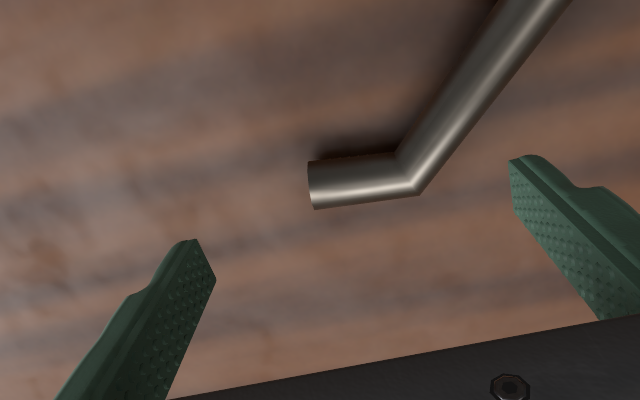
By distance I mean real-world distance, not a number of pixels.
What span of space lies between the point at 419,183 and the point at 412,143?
0.059ft

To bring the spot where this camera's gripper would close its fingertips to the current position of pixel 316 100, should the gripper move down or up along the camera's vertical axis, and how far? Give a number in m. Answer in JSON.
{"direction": "up", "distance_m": 0.055}

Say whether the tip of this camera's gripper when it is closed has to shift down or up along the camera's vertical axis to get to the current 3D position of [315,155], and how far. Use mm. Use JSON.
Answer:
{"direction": "up", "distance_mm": 31}

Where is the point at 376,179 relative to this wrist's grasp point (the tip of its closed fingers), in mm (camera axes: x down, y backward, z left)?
(-18, -35, -14)

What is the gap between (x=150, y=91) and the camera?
19.8 cm

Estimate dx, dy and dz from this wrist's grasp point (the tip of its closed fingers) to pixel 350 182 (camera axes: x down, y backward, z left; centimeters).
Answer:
(-1.7, -3.7, -0.3)

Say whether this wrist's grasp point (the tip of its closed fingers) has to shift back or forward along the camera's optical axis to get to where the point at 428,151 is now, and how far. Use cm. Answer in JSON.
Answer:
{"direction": "forward", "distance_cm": 2.8}

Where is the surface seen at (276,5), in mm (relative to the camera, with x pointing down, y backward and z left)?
(-82, -179, 18)

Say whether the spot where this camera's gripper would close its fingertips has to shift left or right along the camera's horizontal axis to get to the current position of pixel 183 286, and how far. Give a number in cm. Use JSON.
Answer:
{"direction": "left", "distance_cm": 5.5}

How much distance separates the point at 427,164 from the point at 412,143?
0.011 m

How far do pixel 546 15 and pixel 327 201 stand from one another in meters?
0.111

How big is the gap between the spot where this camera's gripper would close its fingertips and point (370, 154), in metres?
0.059

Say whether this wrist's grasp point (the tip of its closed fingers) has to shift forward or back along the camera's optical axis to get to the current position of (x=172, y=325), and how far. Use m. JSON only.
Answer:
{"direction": "back", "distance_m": 0.024}

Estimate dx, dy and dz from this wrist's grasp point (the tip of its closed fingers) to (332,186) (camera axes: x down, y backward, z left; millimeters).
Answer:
(-15, -38, 5)

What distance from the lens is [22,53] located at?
19.3 cm

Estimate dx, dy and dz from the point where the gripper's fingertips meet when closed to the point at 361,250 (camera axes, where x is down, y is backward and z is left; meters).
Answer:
(0.018, -0.078, -0.012)

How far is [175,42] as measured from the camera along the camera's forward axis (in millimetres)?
188

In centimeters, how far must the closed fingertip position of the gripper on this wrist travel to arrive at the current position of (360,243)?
7.8

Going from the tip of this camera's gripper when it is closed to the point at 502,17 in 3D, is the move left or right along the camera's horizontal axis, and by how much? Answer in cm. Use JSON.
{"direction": "right", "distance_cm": 5.8}

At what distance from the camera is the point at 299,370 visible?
27.2 centimetres
